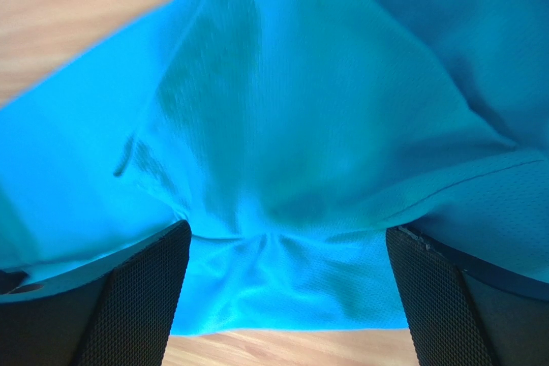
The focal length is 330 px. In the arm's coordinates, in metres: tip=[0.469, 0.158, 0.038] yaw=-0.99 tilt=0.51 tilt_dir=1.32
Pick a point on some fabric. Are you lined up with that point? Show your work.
Fabric: pixel (303, 123)
Spot straight below the gripper: (301, 203)
Offset right in the image ≈ 0.000 m
Offset up in the image ≈ 0.040 m
Image right, in the arm's axes = (cos(yaw), sin(yaw)) = (cos(-0.99), sin(-0.99)) = (0.549, -0.836)
Image up, in the arm's axes = (-sin(yaw), cos(yaw)) = (0.836, 0.549)
Move = offset right × image right + offset up × image up = 0.000 × (0.549, -0.836) + 0.040 × (0.836, 0.549) = (0.033, 0.022) m
New position = tip + move = (0.469, 0.158) + (0.033, 0.022) = (0.502, 0.180) m
Length of the move = √(0.033² + 0.022²) = 0.040 m
Lined up (within 0.02 m)? 0.040 ≥ 0.02, so no
